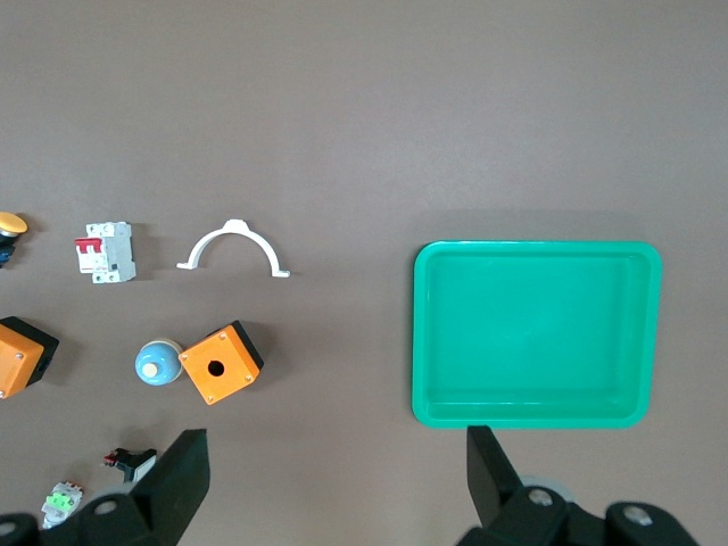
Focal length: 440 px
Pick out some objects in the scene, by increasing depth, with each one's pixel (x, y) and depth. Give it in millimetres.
1. white circuit breaker: [106, 251]; 548 mm
2. orange black box: [226, 361]; 566 mm
3. orange black box: [26, 352]; 572 mm
4. yellow push button: [11, 224]; 585 mm
5. white curved handle: [231, 226]; 592 mm
6. blue round knob: [157, 363]; 595 mm
7. green plastic tray: [506, 333]; 625 mm

